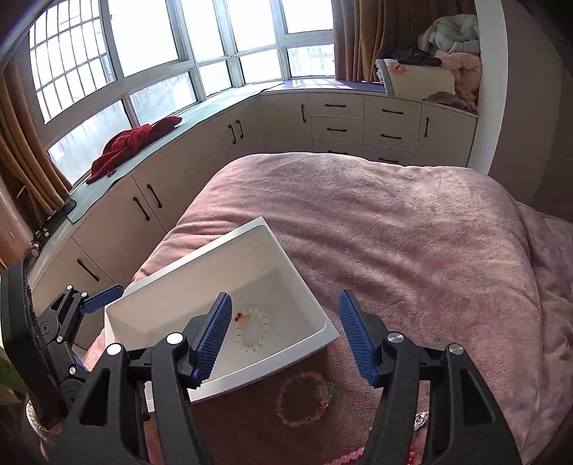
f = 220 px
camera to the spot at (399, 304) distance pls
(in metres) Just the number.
0.275
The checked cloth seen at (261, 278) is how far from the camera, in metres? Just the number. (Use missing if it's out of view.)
missing
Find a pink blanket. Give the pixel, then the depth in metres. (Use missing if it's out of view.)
(412, 243), 0.327m
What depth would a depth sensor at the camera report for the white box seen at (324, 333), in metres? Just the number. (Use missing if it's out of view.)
0.186
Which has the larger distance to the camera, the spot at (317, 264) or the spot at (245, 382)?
spot at (317, 264)
